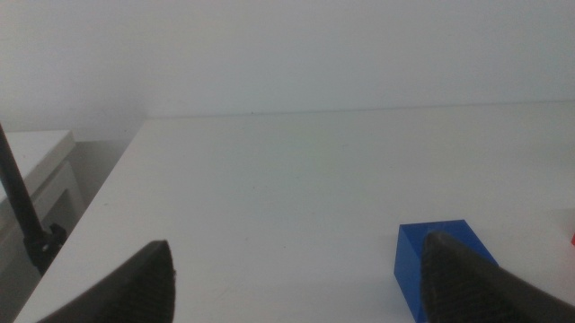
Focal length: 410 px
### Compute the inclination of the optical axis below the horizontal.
30°.

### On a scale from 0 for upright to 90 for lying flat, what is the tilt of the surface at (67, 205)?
2°.

